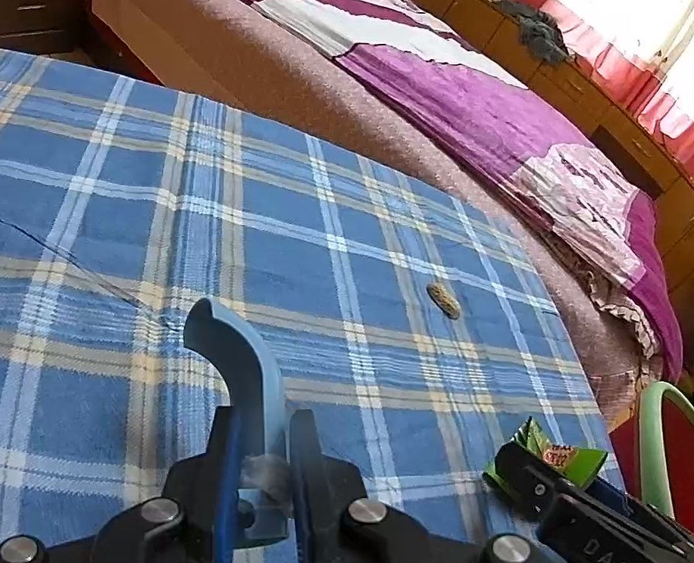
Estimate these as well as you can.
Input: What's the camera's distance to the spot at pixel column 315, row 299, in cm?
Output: 24.3 cm
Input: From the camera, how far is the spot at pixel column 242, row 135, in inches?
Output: 12.5 in
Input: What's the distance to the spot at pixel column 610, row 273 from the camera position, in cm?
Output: 71.8 cm
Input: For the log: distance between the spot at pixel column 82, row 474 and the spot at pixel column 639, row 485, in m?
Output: 0.366 m
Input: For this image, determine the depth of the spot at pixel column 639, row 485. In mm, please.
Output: 283 mm
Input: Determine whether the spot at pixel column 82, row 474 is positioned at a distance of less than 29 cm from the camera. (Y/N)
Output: Y
